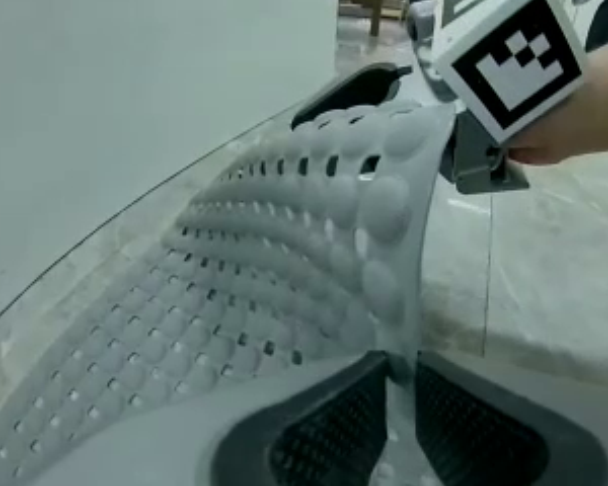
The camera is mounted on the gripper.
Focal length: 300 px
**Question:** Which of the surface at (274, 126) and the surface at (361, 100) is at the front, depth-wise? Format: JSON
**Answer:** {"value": "surface at (361, 100)"}

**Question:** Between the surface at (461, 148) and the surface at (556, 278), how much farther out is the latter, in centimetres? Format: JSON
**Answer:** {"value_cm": 12.1}

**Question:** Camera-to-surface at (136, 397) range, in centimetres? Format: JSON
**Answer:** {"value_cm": 20.6}

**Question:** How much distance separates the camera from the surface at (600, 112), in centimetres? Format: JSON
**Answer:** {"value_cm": 11.1}

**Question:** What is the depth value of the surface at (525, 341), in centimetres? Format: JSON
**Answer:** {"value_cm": 23.3}

